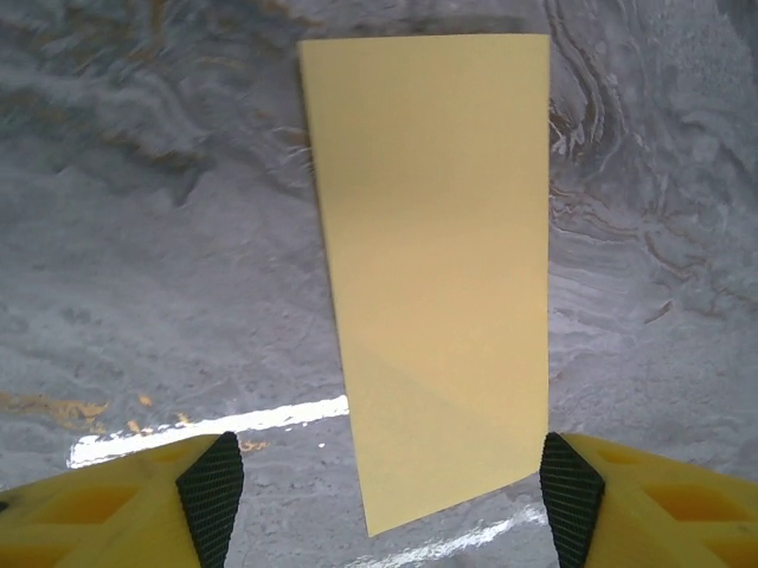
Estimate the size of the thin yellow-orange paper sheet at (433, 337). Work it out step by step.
True size ≈ 19.7 cm
Edges: (423, 37), (440, 509)
Size in pixels = √((440 - 423)² + (509 - 37)²) = 472 px
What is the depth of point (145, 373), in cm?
14.4
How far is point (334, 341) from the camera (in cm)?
17.1
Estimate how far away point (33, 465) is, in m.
0.14
